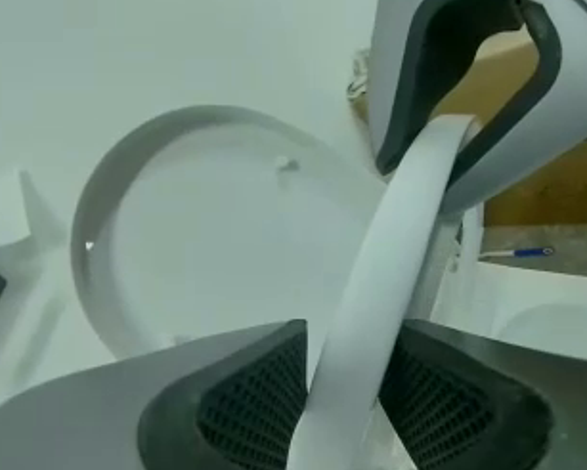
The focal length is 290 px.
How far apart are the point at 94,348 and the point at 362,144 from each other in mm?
754

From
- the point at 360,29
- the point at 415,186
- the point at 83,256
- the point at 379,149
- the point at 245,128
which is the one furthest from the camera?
the point at 360,29

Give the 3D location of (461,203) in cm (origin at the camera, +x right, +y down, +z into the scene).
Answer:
(6.9, -1.1, 10.7)

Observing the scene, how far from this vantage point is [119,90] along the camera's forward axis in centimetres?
40.5

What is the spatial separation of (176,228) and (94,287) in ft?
0.352

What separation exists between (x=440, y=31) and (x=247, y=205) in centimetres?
30.4

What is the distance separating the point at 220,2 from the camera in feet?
1.583

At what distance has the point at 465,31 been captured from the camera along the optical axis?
0.091 m

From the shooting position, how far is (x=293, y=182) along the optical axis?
0.390 meters

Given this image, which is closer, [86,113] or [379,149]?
[379,149]

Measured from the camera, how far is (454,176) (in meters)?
0.104

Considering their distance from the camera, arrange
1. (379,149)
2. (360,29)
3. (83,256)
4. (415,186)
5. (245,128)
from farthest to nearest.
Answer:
(360,29) > (245,128) > (83,256) > (379,149) > (415,186)

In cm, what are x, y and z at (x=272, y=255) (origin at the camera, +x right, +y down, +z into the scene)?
(-2.7, 2.6, 37.9)

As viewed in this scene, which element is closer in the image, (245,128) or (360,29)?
(245,128)

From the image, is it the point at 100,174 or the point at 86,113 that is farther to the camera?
the point at 86,113

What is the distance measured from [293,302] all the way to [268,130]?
0.757ft

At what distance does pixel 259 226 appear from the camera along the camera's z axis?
1.220 feet

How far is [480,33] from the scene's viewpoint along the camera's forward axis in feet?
0.302

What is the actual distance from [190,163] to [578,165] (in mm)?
823

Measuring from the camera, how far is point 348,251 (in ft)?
1.406

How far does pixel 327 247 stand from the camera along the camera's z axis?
0.413 metres

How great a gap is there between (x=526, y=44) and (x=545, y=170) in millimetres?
355

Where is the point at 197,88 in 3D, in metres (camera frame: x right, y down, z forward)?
(-0.183, -0.260, 0.482)
